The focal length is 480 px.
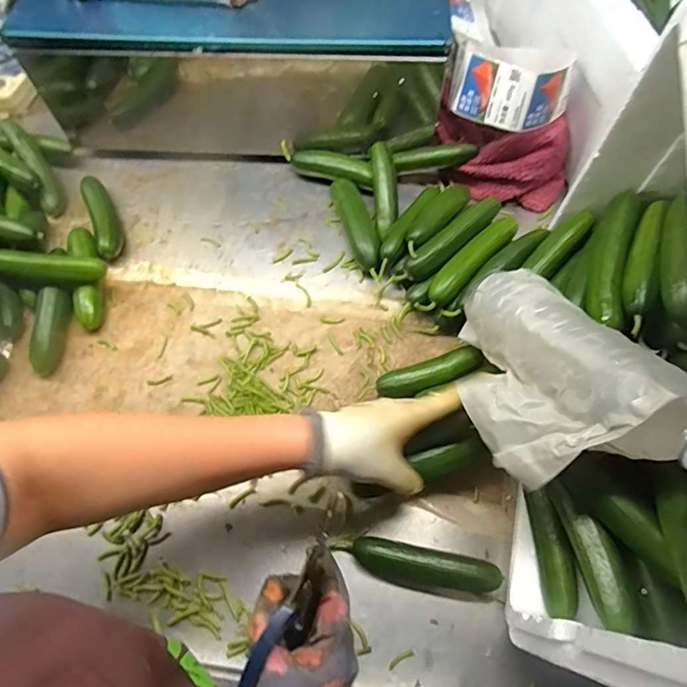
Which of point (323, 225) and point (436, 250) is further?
point (323, 225)

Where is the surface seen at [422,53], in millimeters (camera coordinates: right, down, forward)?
(85, -311, 512)

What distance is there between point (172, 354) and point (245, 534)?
0.691ft

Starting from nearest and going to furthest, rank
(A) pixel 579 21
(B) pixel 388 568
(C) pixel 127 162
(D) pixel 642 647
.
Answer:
(D) pixel 642 647 → (B) pixel 388 568 → (A) pixel 579 21 → (C) pixel 127 162

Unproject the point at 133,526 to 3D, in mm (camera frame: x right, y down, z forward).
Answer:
(-198, 173, 452)

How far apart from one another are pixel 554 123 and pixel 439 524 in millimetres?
461

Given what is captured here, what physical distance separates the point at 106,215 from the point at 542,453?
0.552 m

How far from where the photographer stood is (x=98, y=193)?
0.607 m

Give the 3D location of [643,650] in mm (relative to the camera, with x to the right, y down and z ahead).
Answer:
(137, 140, 218)

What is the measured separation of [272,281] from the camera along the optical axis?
0.571 metres

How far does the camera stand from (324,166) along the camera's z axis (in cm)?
61.4

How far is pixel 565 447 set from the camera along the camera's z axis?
329 mm

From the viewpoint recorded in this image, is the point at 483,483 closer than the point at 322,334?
Yes

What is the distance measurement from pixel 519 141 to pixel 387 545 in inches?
18.43

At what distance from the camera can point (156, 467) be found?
336 millimetres

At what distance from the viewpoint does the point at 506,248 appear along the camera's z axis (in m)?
0.516

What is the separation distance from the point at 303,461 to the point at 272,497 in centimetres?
11.9

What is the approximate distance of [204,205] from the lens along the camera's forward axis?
0.625m

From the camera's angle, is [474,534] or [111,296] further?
[111,296]

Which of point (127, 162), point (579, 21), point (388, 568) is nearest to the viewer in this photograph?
point (388, 568)

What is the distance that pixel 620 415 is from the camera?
0.996ft

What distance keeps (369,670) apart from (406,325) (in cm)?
33.0

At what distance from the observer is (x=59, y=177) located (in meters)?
0.644
